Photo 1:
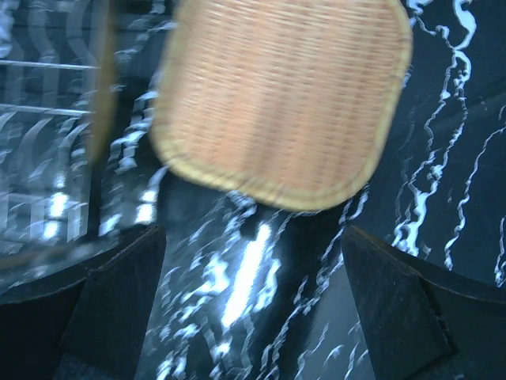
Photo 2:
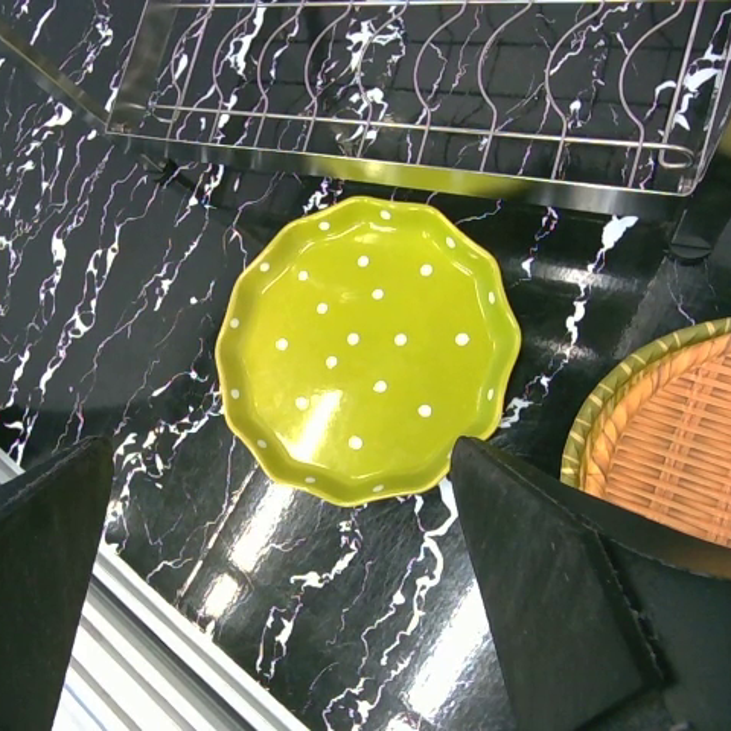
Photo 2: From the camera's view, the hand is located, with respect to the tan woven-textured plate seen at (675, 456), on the left.
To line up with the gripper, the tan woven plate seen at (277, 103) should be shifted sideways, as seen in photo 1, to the left.
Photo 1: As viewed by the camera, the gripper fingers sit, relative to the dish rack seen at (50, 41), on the right.
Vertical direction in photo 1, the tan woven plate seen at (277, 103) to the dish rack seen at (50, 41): up.
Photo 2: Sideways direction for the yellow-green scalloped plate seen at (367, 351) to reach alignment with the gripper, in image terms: left.
